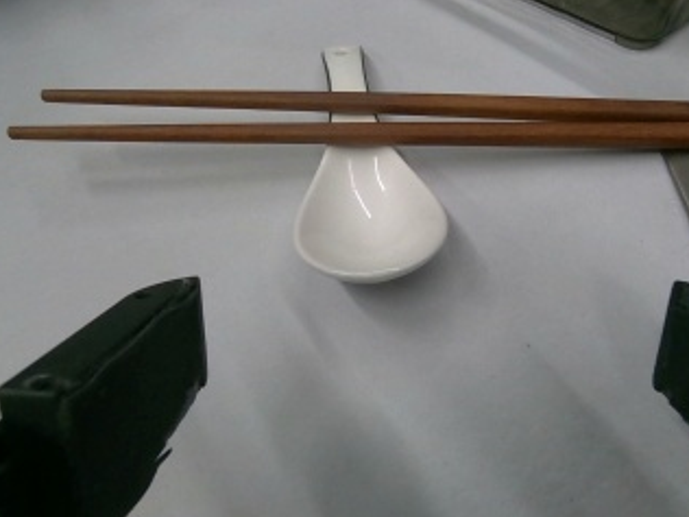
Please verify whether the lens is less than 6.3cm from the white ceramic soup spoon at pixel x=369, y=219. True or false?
False.

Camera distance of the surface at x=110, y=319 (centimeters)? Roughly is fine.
7cm.

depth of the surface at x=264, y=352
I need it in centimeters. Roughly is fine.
13cm.

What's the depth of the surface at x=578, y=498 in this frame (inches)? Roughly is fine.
4in.

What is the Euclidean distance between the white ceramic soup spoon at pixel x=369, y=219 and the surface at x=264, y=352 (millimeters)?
48mm.

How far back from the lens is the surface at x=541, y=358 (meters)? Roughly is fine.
0.12m.

